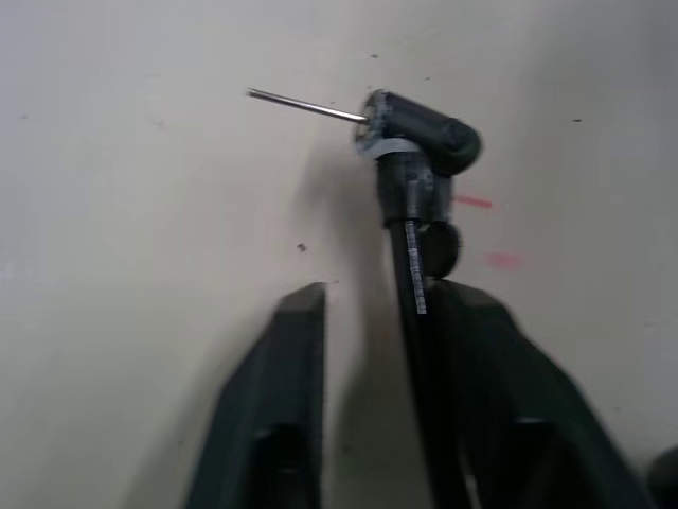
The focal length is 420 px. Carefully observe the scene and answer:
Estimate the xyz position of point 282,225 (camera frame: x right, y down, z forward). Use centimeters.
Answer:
(-1.6, -0.8, 11.1)

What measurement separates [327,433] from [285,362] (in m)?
0.028

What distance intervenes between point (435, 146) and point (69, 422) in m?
0.100

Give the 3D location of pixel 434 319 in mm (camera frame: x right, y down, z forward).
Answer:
(19, 13, 85)

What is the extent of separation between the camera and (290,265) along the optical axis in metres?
0.106

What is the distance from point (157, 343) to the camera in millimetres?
96

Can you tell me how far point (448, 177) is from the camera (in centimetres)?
10.0

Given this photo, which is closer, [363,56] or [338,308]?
[338,308]

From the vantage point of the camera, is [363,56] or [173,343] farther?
[363,56]

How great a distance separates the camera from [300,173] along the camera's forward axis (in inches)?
4.69

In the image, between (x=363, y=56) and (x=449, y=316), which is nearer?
(x=449, y=316)

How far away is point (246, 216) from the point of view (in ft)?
0.369

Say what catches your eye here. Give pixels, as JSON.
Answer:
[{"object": "needle", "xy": [304, 105]}]

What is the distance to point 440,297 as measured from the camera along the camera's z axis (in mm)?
88

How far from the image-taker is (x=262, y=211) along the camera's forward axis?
0.113m

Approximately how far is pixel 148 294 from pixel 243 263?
0.024 meters

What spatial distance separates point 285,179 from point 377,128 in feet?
0.113

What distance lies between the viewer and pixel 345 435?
0.087m
